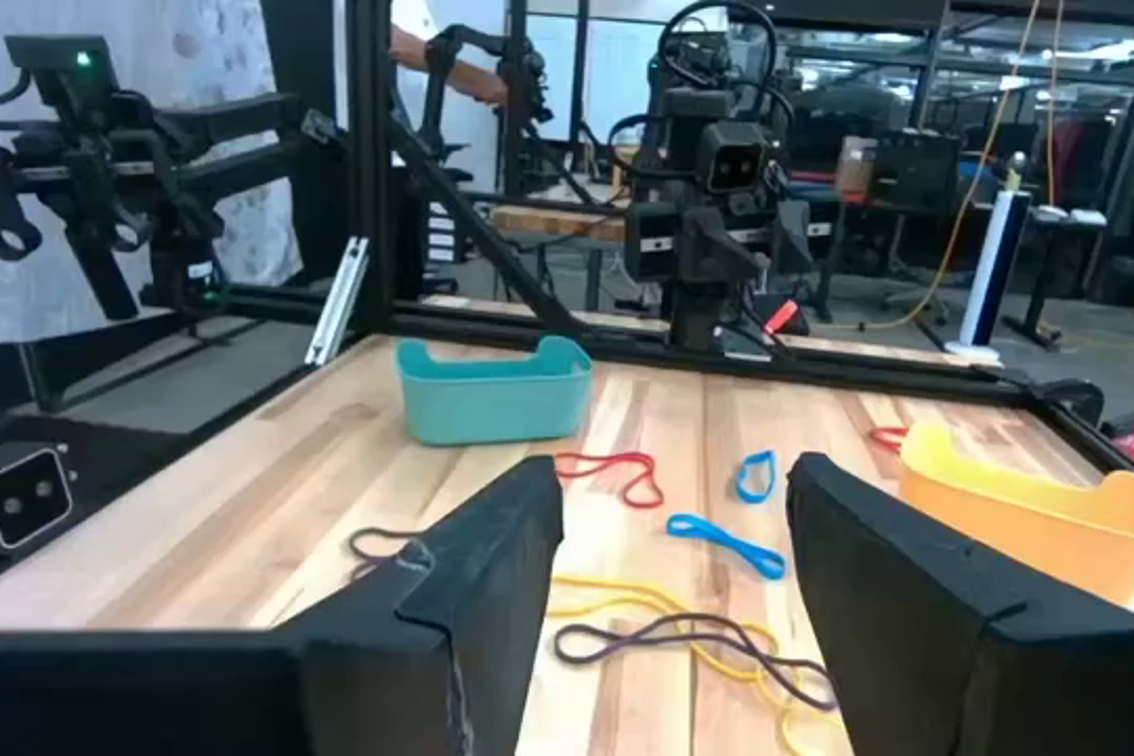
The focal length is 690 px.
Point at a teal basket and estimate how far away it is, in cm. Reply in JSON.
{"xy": [509, 400], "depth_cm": 52.8}
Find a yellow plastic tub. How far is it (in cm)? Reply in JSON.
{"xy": [1093, 536], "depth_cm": 38.7}
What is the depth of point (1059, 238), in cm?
432.8
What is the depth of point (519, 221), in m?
1.79
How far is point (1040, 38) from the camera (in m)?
3.96
